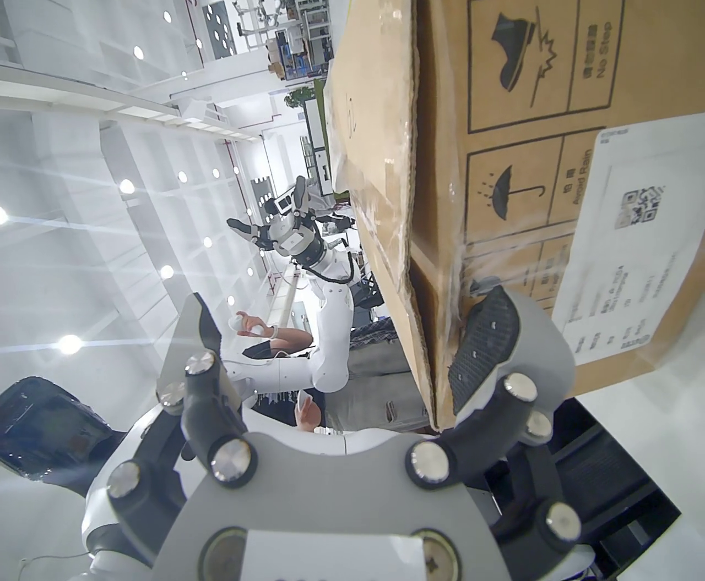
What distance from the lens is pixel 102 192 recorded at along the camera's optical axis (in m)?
4.11

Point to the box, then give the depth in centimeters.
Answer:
[494, 138], 7.6 centimeters

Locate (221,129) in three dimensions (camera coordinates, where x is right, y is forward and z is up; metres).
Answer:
(-2.915, 6.250, 3.646)

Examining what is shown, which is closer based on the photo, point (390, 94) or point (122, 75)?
point (390, 94)

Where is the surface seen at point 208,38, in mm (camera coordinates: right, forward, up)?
(-2980, 5530, 5428)

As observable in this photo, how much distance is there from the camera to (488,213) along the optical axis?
3.52 inches

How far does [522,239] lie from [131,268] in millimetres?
5618

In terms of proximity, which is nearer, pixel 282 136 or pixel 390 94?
pixel 390 94

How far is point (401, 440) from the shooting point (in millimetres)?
61

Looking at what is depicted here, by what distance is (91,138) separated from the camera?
4.02 meters

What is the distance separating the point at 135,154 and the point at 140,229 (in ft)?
4.54

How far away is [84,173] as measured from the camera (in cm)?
387.9

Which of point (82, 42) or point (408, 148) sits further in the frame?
point (82, 42)

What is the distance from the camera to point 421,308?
137 mm

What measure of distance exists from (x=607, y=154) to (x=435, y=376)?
120 mm

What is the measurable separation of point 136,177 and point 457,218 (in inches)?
242.96

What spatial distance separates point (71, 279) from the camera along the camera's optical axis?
3574mm

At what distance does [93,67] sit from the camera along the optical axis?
3.71 meters
